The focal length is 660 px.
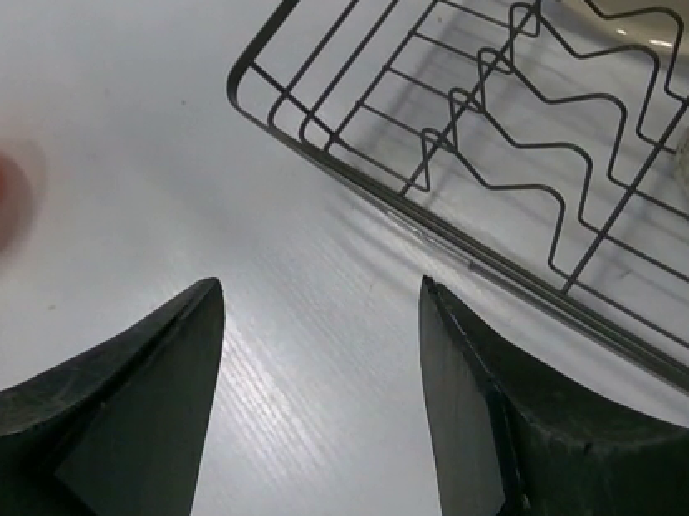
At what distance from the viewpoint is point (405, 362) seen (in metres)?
0.388

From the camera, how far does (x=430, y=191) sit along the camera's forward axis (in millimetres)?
411

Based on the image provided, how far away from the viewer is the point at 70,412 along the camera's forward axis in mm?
77

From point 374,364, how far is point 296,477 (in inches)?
3.13

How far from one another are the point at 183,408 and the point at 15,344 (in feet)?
1.378

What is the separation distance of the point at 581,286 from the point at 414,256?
0.324ft

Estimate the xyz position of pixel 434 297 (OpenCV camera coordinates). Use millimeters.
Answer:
(18, 8, 132)

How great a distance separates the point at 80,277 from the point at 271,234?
0.152m

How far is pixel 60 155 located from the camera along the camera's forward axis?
0.517 m

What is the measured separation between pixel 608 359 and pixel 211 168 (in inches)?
11.40

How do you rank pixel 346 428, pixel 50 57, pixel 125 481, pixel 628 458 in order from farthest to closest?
1. pixel 50 57
2. pixel 346 428
3. pixel 125 481
4. pixel 628 458

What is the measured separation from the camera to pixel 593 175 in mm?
381

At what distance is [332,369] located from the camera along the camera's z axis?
40.0 centimetres

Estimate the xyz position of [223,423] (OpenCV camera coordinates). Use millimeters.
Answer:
(-75, 103, 411)

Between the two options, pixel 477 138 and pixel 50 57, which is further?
pixel 50 57

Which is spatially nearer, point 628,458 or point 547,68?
point 628,458

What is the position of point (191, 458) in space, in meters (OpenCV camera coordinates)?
(-0.029, 0.038, 0.125)

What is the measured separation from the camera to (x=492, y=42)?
426 millimetres

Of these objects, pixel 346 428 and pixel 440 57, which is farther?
pixel 440 57

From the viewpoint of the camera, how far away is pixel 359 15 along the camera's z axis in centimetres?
46.6

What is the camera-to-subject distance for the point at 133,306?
456mm

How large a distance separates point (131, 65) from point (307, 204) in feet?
0.688

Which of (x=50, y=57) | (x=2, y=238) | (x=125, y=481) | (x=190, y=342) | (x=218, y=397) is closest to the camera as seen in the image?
(x=125, y=481)
